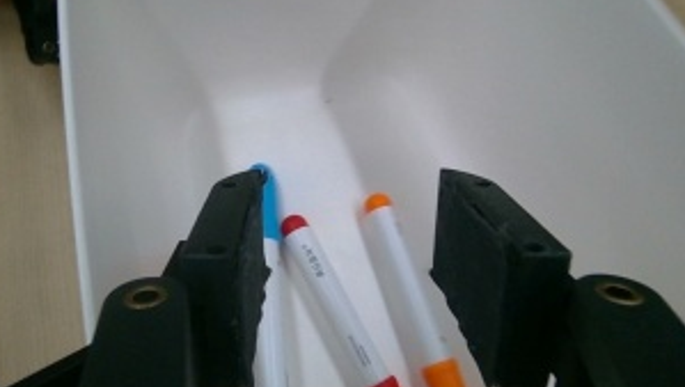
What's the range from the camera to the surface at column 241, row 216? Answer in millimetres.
85 mm
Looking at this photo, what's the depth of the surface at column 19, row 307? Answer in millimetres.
234 mm
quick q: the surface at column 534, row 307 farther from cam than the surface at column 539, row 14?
no
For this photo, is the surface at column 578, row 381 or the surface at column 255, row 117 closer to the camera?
the surface at column 578, row 381
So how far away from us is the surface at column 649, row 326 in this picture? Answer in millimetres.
65 mm
